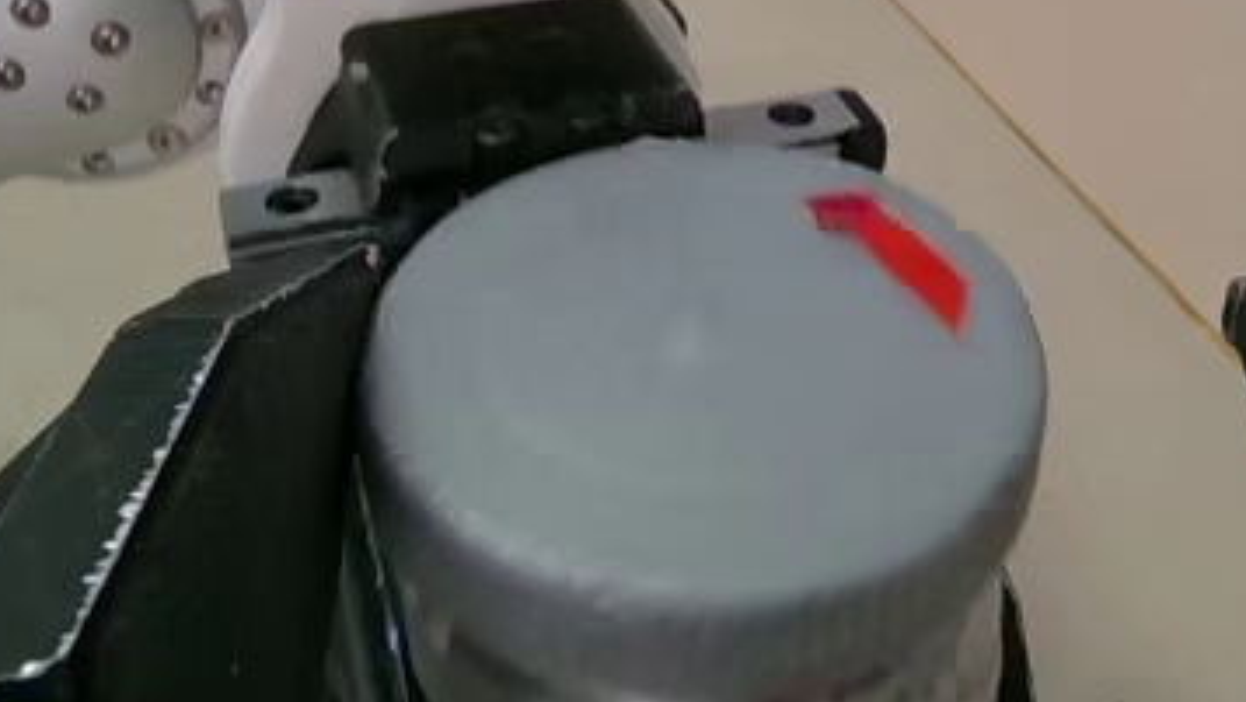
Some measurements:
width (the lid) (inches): 1.8
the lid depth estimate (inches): 3.7
